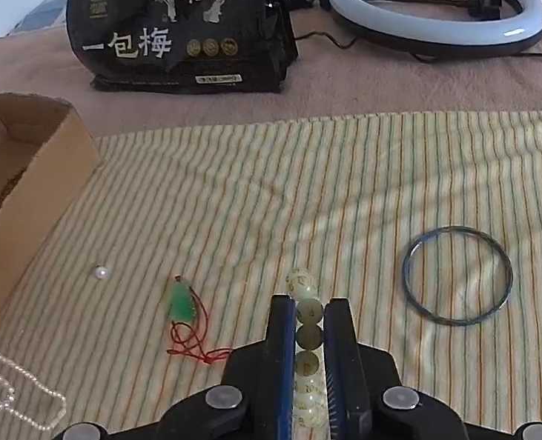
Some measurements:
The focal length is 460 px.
The surface at 316,167 appears at a camera distance of 0.341 m.
Relative to the camera, the surface at 4,30 sits at a depth of 0.737 m.
From where the picture was taken, the surface at 217,15 is about 0.374 m away.
In this image, the depth of the surface at 5,172 is roughly 0.407 m.
The surface at 457,248 is at a depth of 0.276 m.
The surface at 537,258 lies at roughly 0.258 m from the camera.
